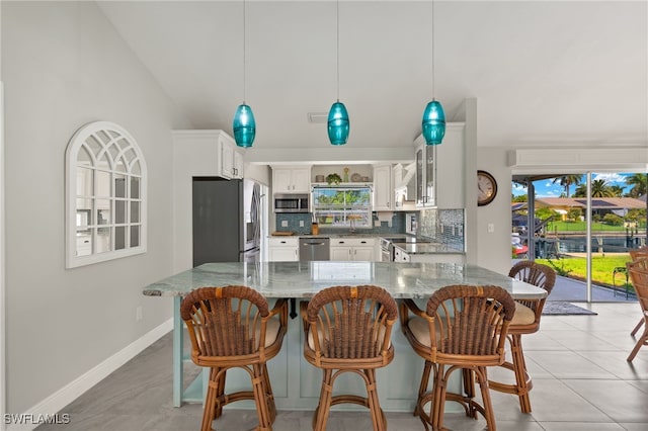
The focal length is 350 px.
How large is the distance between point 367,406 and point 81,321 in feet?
6.85

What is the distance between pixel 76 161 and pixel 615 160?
615 centimetres

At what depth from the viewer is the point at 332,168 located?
6.70m

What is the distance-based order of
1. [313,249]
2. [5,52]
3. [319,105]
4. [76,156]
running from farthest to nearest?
[313,249], [319,105], [76,156], [5,52]

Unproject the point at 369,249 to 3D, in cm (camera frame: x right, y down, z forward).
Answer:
(78, 59, 614)

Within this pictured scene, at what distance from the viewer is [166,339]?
3.61 meters

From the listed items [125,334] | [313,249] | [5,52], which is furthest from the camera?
[313,249]

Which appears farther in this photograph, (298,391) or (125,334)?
(125,334)

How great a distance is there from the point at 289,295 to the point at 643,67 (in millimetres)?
4052

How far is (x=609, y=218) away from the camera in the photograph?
506cm

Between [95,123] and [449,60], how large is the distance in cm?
310

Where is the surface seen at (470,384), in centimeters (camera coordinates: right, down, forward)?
(94, 109, 228)

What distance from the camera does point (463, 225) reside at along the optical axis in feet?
13.1

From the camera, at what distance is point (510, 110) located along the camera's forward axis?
4109 mm

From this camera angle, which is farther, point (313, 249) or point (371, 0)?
point (313, 249)

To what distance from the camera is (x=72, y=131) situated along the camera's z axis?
2.48 meters

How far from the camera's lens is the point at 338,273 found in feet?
8.02

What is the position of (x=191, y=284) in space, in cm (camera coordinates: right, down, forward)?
(-80, 42, 214)

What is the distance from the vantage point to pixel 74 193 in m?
2.45

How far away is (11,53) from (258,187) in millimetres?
3491

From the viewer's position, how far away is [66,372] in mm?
2387

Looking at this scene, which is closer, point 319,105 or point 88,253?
point 88,253

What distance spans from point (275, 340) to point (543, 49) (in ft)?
11.1
